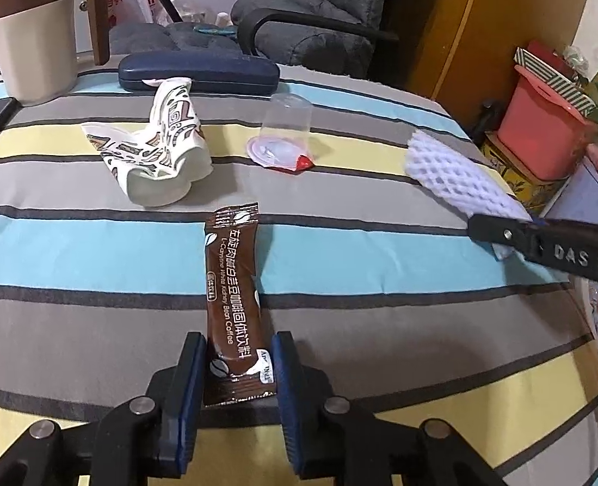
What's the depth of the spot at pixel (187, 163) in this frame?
Approximately 15.6 cm.
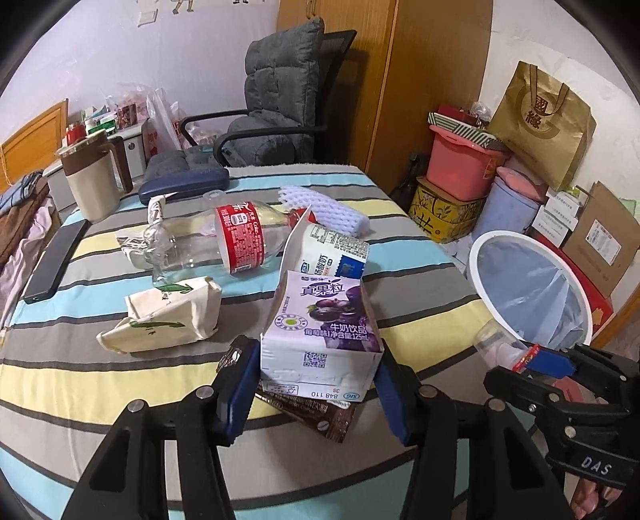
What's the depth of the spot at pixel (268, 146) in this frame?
Approximately 48.7 cm.
